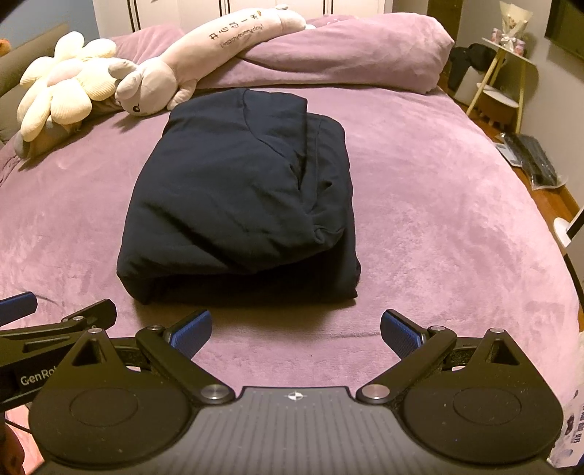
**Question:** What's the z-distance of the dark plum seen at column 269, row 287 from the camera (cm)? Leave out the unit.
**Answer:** Not in view

**Question:** Can the camera see the folded dark garment right now? Return a boolean.
**Answer:** True

**Question:** depth check: the spot at column 515, row 178 beyond the spot at column 161, row 234? Return a boolean.
**Answer:** True

